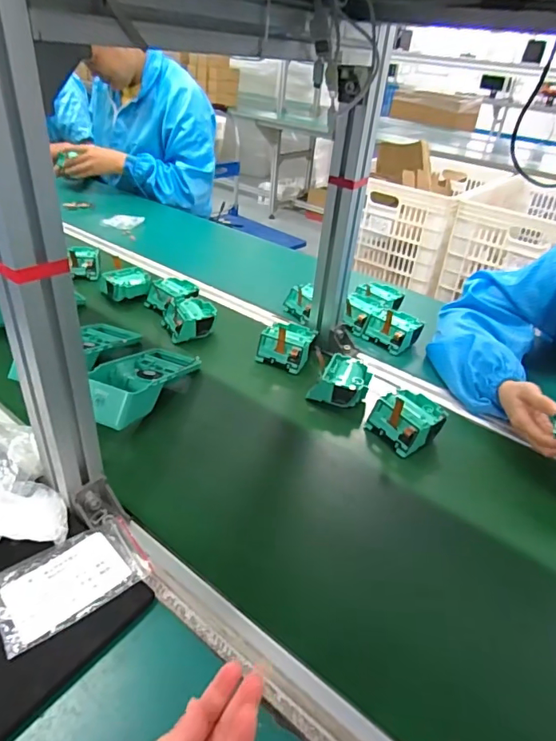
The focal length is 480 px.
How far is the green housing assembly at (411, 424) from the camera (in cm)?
62.3
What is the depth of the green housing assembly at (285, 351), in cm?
75.0
